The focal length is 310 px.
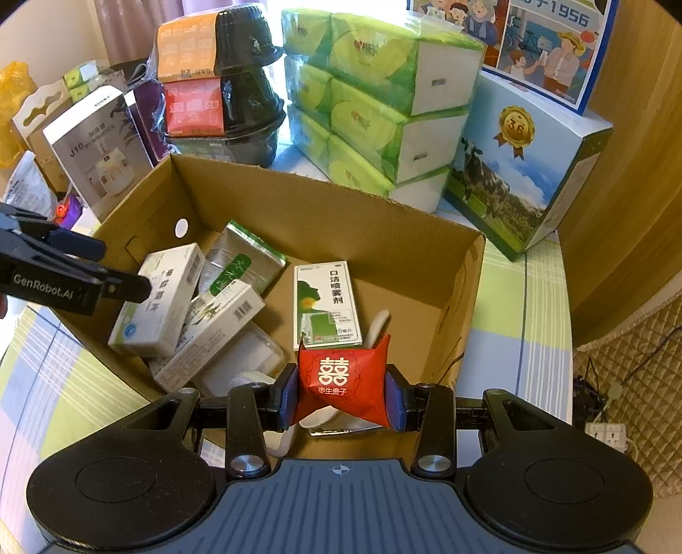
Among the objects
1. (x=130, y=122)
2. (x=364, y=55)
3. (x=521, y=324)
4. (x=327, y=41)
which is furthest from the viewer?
(x=130, y=122)

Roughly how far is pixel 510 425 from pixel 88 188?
563 mm

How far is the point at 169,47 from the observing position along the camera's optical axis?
0.907 ft

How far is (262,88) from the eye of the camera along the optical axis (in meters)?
0.358

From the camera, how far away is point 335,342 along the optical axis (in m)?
0.254

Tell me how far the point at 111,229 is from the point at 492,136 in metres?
0.420

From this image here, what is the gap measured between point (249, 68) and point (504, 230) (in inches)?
14.88

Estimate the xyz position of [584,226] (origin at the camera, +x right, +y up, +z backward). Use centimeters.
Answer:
(46.4, 13.0, -46.6)

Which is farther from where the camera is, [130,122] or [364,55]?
[130,122]

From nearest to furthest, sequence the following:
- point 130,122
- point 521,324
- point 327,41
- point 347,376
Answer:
point 347,376
point 327,41
point 521,324
point 130,122

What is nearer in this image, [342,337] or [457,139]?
[342,337]

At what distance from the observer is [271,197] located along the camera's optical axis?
298 millimetres

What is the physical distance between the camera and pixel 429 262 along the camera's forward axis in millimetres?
284

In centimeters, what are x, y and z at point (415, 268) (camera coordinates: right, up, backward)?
(7.2, 2.6, -29.9)

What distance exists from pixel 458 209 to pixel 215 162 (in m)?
0.321

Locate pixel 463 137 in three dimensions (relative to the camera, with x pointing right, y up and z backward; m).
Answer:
(0.151, 0.193, -0.336)

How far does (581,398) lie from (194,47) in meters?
0.951

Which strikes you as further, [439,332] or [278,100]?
[278,100]

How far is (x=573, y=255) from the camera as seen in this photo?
537mm

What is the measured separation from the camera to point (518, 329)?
32.8 centimetres

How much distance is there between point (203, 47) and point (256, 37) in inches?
2.65

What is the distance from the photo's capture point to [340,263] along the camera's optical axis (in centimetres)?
33.5

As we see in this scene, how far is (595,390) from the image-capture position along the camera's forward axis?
1.815 feet
